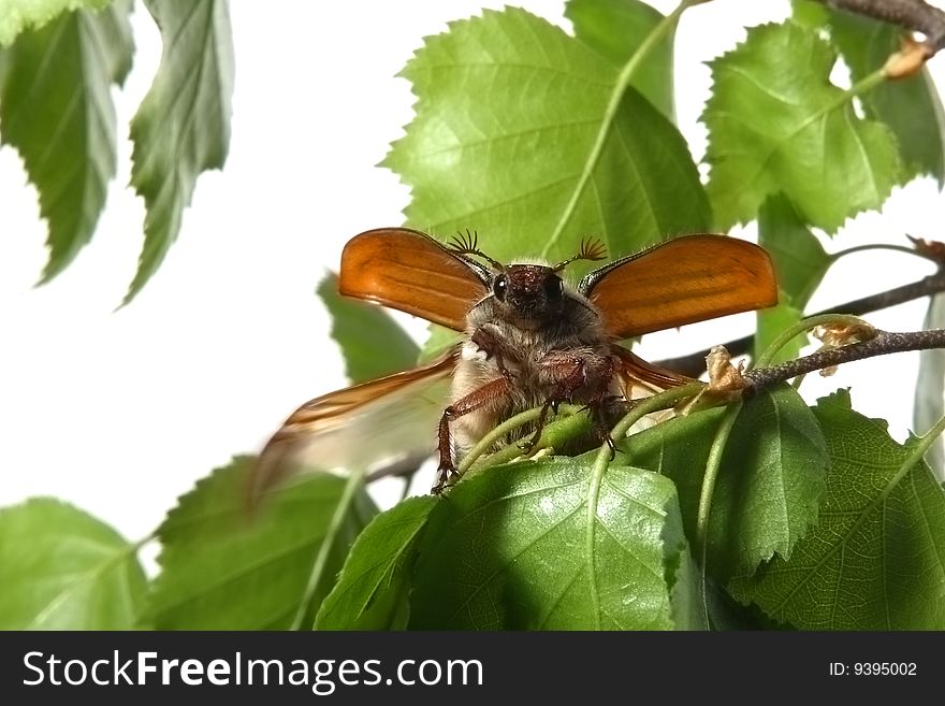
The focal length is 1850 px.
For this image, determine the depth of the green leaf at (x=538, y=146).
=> 7.5 in.
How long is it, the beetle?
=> 1.8 in.
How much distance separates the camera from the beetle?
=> 5.7 in.
